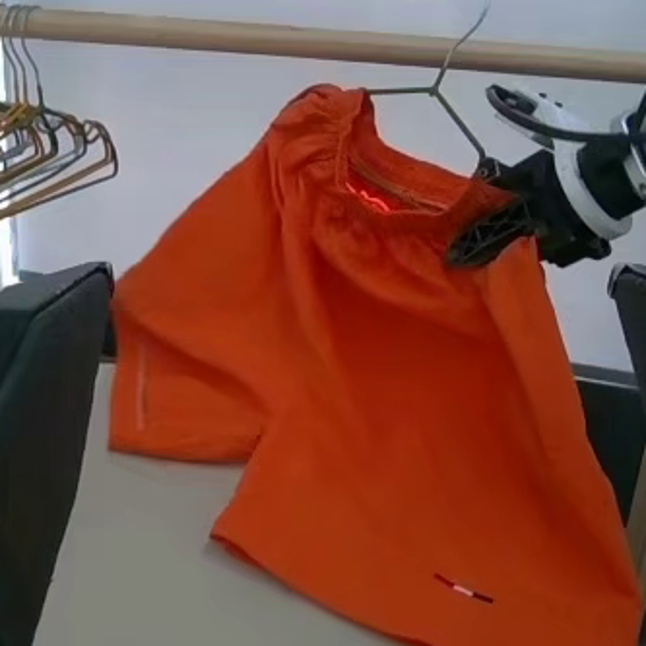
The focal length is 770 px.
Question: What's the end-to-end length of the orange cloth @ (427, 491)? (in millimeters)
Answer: About 407 mm.

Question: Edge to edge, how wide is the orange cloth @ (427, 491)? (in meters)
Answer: About 0.249 m.

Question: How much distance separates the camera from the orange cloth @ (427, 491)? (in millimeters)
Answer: About 531 mm.

